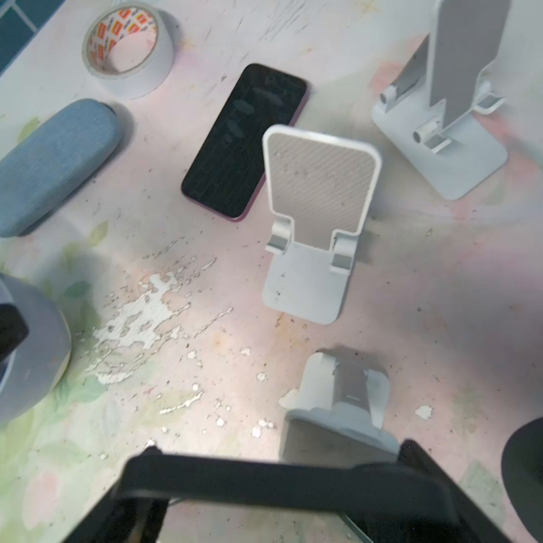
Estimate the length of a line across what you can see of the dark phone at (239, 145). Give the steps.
True span ≈ 14.9 cm
Edge pixels: (208, 208), (278, 71)
Apparent span = √((278 - 208)² + (208 - 71)²) = 154 px
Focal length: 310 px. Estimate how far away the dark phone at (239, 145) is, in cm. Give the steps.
Depth = focal length × true span / apparent span = 310 × 14.9 / 154 = 30.0 cm
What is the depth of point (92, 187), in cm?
31.7
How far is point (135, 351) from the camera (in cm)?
27.6
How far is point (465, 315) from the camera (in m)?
0.247
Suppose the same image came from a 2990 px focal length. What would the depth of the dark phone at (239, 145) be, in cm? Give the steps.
Depth = focal length × true span / apparent span = 2990 × 14.9 / 154 = 289.3 cm
